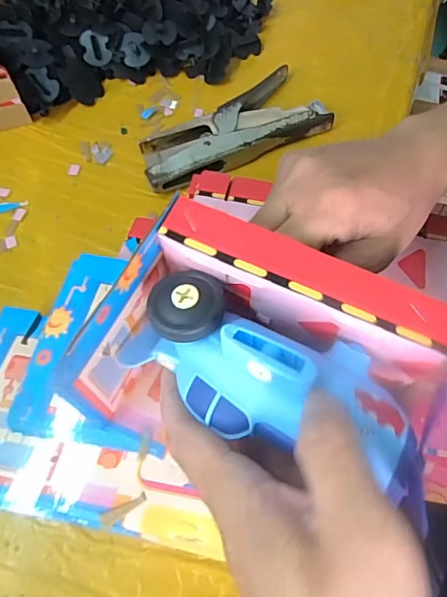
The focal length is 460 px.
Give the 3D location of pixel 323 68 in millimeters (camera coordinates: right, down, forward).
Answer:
(112, -257, 463)

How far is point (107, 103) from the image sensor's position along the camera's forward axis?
46.2 centimetres

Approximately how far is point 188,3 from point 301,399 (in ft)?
1.390

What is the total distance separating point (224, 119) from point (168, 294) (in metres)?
0.247

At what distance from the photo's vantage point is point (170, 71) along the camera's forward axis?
18.36 inches

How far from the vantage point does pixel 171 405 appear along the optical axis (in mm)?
238

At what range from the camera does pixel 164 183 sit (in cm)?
39.6

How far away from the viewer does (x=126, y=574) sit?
317 mm

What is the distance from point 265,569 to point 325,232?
0.474 ft

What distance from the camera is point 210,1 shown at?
0.459 metres

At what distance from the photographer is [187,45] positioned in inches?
17.84

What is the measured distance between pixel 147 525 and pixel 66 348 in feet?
0.367

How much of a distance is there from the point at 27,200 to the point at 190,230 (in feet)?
0.803

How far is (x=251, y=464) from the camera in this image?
211 mm

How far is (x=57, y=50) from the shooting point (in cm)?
45.0

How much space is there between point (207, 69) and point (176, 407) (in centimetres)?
36.6

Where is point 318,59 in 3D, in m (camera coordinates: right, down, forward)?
(0.108, -0.271, 0.468)

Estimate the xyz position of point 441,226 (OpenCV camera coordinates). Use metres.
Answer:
(0.167, -0.058, 0.326)
